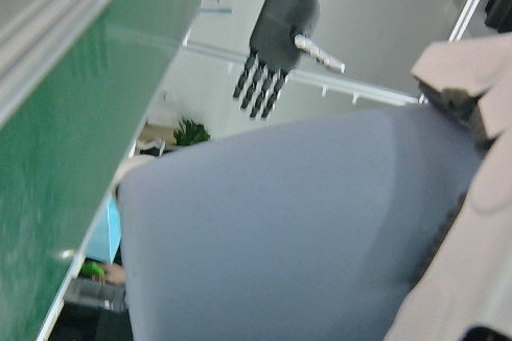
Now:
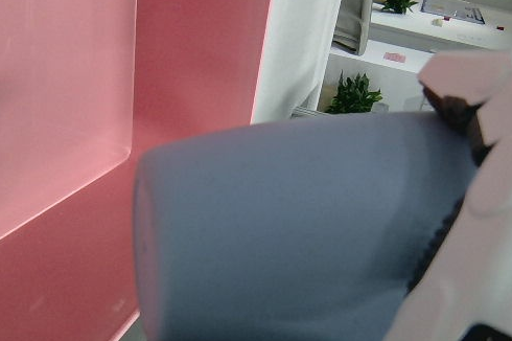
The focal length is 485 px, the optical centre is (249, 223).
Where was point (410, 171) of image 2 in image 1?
moved
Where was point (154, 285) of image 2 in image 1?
moved
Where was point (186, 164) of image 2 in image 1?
moved
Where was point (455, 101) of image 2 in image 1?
on the gripper
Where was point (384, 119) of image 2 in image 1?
moved
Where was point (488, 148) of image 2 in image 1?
on the gripper
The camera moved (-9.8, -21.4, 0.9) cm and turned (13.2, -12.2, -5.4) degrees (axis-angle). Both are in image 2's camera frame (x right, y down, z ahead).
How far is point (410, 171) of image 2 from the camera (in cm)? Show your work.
In image 1: it moved, so can't triangulate
Estimated depth ≈ 9.7 cm
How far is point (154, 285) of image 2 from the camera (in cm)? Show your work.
In image 1: it moved, so can't triangulate
Estimated depth ≈ 9.8 cm
